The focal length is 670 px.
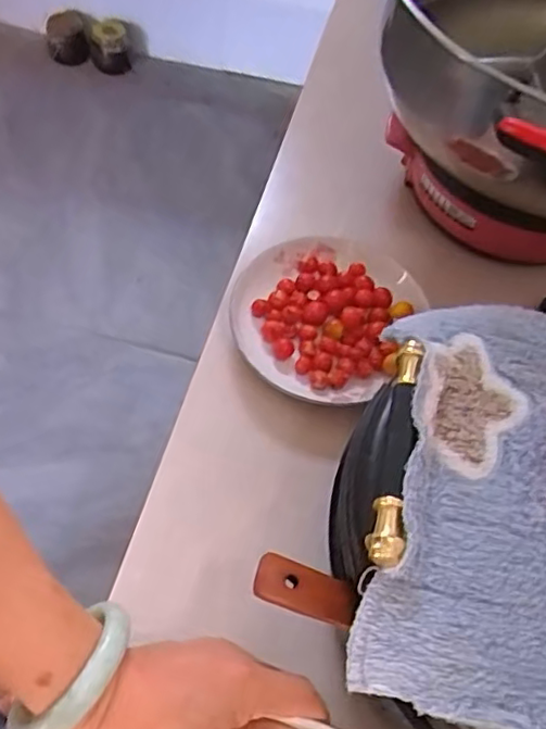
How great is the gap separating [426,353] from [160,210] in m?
1.247

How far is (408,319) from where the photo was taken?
0.453 metres

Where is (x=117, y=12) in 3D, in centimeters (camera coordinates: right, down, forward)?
(-38.8, -87.8, 170.4)

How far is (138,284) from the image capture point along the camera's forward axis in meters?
1.467

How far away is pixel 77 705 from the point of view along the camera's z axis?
0.309 metres

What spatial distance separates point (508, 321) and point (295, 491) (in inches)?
7.74

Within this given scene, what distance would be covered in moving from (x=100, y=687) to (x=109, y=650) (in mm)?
17

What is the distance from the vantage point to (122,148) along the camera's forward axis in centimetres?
159.8

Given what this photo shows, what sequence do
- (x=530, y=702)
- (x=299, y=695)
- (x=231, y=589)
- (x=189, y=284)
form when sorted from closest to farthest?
(x=530, y=702), (x=299, y=695), (x=231, y=589), (x=189, y=284)

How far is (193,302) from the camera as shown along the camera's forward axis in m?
1.432

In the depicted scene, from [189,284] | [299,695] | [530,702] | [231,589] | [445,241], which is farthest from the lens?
[189,284]

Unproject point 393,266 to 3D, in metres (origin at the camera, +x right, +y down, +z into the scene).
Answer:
(0.109, -0.089, 0.614)

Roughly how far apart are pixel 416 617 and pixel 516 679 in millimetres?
53

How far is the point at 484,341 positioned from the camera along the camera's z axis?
1.404 ft

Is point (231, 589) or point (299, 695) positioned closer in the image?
point (299, 695)

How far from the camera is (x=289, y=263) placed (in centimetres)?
60.6

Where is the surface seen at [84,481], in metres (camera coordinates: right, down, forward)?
(-0.348, 0.216, 1.238)

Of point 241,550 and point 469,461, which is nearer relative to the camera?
point 469,461

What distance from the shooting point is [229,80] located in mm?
1913

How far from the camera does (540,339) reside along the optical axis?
429 mm

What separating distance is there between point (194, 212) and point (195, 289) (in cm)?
20.2

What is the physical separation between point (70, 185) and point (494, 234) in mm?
1213

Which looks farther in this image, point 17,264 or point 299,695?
point 17,264
